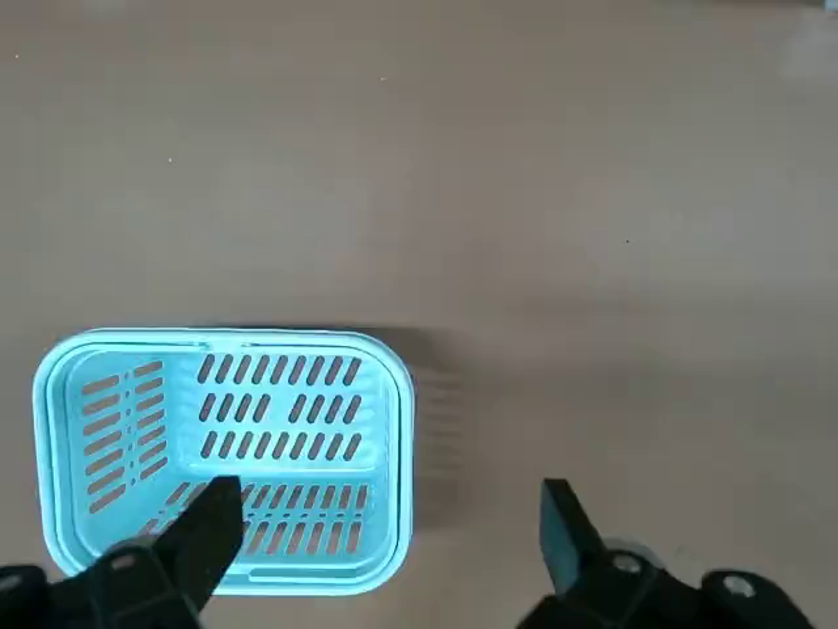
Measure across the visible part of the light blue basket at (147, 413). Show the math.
Physical size ≈ 32.3 cm
Opposite edges: (37, 461), (411, 461)
Size in the image = 411 − 37 = 374 px
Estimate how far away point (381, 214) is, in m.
0.583
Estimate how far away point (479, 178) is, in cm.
57.9
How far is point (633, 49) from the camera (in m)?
0.562
